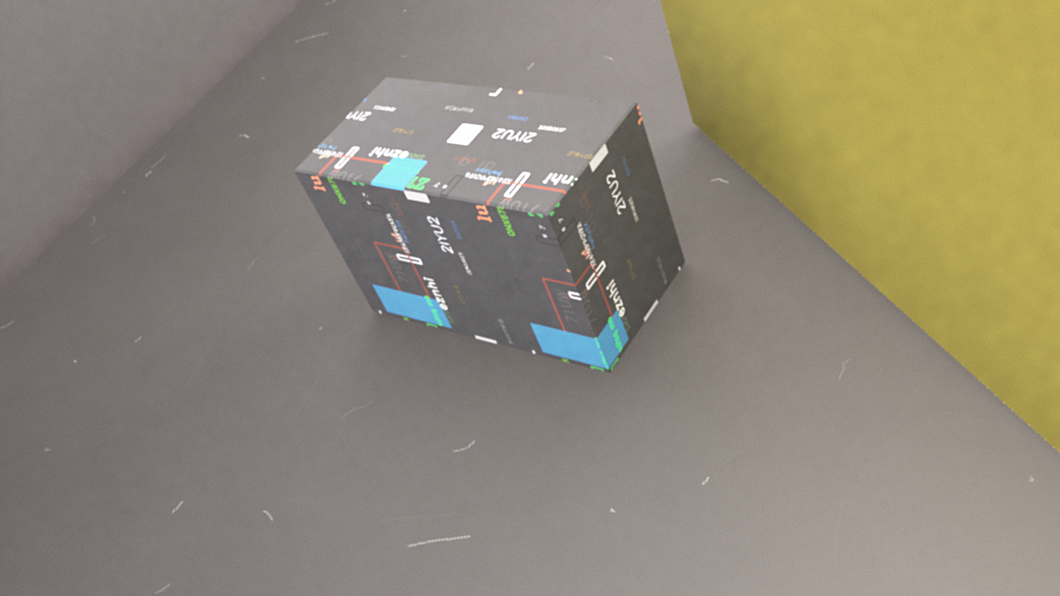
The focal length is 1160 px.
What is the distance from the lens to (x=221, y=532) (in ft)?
1.419

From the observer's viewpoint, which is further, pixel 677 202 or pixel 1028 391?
pixel 677 202

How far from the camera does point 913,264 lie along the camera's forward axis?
37.6 centimetres

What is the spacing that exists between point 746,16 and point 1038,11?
0.160 metres

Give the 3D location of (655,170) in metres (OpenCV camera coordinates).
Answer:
(0.046, -0.047, 0.428)

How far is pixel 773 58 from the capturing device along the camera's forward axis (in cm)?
40.0

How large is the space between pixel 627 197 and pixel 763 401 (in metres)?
0.086

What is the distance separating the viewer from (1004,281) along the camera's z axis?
32.5cm

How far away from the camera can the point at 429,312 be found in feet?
1.545

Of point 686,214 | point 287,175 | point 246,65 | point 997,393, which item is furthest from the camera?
point 246,65

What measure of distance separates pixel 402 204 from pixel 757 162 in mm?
146

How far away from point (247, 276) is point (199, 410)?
0.083 meters

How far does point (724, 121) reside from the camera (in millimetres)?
480

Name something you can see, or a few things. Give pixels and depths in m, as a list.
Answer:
- box (500, 215): 0.393 m

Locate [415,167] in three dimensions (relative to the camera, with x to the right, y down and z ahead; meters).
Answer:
(-0.042, -0.047, 0.422)

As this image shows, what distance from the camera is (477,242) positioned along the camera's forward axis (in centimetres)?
41.3

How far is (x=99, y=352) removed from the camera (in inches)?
21.29

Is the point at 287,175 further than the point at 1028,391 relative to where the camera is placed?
Yes
